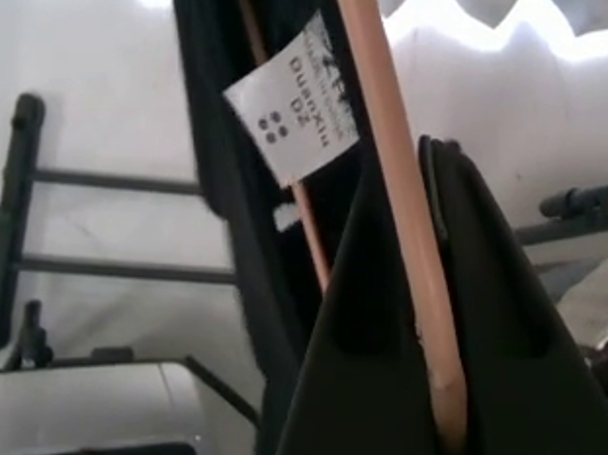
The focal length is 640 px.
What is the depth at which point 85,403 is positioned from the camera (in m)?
0.800

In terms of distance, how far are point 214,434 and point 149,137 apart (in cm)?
48.5

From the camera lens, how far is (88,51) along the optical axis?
3.394 ft

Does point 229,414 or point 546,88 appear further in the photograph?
point 546,88

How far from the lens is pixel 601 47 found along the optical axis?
3.672ft

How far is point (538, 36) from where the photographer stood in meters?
1.102

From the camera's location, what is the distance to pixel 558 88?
1114 millimetres

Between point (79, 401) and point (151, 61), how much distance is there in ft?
1.778

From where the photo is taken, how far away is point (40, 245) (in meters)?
1.016

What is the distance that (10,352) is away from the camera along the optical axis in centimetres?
100.1

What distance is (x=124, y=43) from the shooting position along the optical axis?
1.041 metres

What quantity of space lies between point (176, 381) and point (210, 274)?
0.247 metres

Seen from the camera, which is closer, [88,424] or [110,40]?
[88,424]

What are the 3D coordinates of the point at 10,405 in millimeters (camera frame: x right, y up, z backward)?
(-348, -210, -797)

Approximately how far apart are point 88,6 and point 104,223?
0.357 metres

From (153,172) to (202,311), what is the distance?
23.7 cm

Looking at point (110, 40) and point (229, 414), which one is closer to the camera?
point (229, 414)

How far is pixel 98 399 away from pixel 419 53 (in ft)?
2.424

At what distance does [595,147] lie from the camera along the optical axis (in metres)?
1.119

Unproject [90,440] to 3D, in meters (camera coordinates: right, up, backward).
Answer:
(-0.255, -0.255, -0.801)

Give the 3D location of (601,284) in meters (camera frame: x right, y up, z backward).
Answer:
(0.347, -0.067, -0.714)
